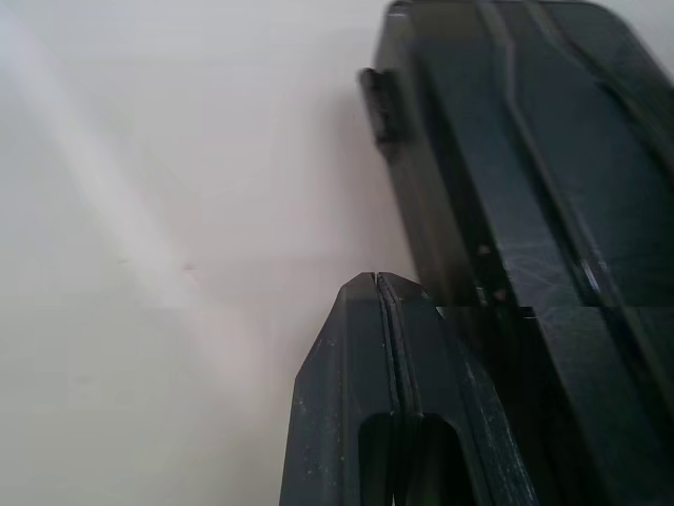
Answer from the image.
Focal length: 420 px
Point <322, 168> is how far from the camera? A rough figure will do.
0.12m.
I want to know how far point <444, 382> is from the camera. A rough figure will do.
0.06m.
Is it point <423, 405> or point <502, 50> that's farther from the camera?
Point <502, 50>.
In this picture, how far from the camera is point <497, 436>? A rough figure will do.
0.06m.
